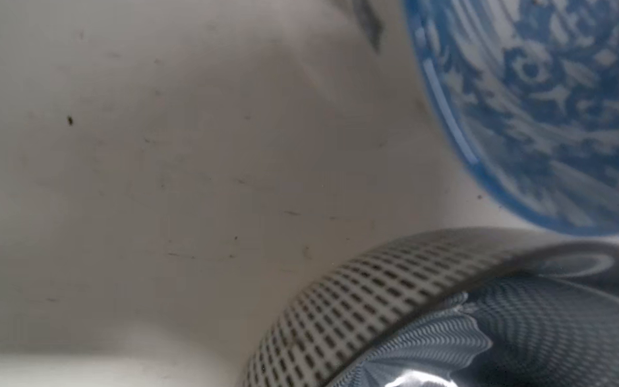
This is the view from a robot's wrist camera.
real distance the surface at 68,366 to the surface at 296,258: 2.7 inches
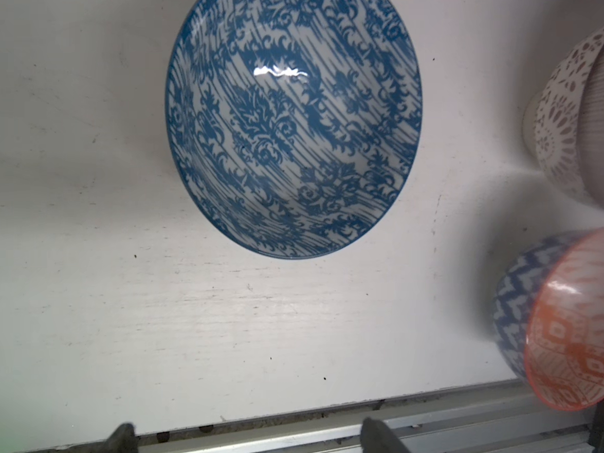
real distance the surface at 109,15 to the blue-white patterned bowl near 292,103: 4.0 inches
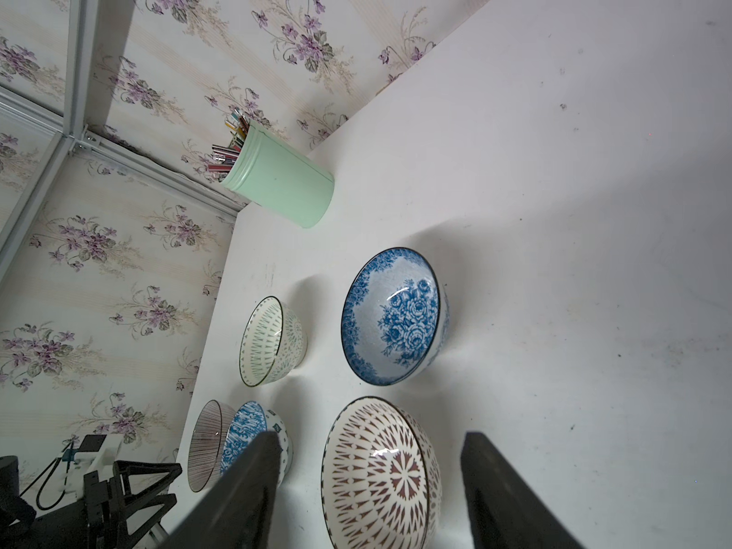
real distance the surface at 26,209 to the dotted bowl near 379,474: 31.5 inches
